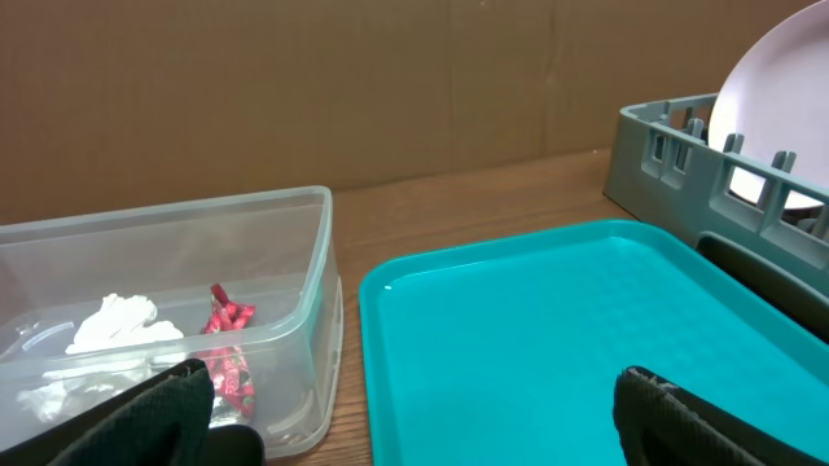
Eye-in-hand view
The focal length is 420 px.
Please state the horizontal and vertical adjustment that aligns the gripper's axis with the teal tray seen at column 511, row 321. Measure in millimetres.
right 78 and down 145
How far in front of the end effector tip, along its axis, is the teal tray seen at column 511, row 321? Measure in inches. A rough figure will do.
8
